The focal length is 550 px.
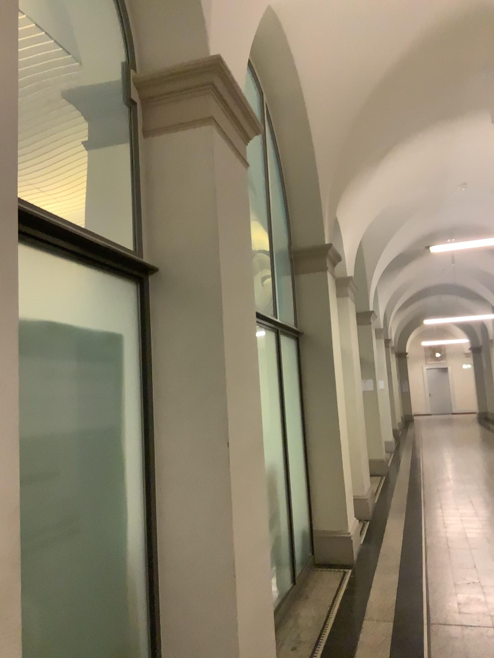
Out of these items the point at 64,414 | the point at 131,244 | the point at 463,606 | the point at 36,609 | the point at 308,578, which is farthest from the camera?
the point at 308,578

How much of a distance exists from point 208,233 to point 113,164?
0.50 meters

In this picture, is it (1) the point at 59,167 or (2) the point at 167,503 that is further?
(2) the point at 167,503

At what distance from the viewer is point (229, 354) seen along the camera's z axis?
2285 millimetres

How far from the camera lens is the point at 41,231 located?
1.67 m

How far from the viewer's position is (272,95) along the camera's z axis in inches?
195

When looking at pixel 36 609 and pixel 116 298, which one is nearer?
pixel 36 609

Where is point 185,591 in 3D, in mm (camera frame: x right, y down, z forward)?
(-243, 1080, 2205)

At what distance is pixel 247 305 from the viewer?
2.51 metres

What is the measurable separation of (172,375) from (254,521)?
0.78m

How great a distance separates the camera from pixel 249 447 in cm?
253

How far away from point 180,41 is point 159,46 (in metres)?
0.09

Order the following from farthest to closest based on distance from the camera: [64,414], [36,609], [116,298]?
[116,298] > [64,414] > [36,609]

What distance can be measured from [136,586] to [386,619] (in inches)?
92.8

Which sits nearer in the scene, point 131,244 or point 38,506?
point 38,506

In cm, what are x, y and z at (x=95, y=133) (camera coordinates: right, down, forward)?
(-58, -73, 213)

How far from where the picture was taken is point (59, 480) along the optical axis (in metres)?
1.73

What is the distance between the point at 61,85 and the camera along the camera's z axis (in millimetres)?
1938

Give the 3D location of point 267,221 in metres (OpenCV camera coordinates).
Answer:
(0.18, -0.86, 4.67)

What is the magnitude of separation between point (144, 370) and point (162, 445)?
322 millimetres

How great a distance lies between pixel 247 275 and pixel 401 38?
11.7ft

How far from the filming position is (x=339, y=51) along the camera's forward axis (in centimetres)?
472

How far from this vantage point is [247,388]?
2516 mm
